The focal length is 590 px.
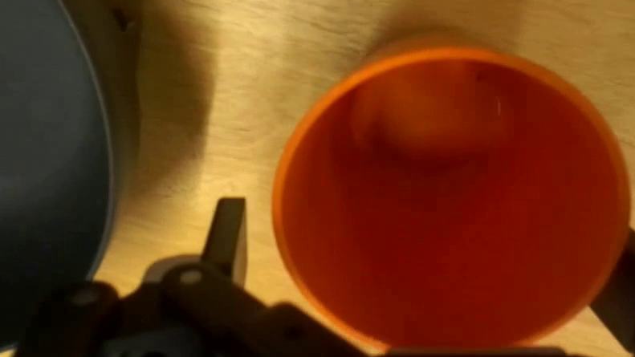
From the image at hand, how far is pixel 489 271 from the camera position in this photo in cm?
17.0

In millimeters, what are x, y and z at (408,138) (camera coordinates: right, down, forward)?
(34, -15, 220)

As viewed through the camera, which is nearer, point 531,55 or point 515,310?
point 515,310

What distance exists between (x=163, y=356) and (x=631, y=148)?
181mm

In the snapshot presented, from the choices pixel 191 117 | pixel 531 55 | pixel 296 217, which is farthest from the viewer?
pixel 191 117

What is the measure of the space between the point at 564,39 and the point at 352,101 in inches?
2.96

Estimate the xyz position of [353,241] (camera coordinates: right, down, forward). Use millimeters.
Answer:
(11, 19, 180)

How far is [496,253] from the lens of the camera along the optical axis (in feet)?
0.573

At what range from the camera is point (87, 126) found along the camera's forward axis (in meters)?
0.238

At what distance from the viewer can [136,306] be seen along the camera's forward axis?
113mm

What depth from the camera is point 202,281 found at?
0.114 metres

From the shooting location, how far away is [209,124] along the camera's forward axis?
0.235 meters

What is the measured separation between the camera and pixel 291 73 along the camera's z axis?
0.727 ft

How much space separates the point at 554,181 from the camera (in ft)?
0.551

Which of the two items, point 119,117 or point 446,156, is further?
point 446,156

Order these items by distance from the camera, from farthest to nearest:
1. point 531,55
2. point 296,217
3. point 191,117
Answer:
point 191,117, point 531,55, point 296,217

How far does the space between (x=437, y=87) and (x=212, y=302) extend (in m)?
0.133

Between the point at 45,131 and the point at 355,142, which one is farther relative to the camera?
the point at 45,131

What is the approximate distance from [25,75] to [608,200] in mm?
213

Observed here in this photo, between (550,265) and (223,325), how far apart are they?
95mm

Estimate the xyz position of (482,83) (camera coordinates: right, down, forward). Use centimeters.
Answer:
(5.8, -3.3, 20.7)

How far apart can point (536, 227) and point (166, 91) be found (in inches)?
5.72

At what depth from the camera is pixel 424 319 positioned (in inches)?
6.32
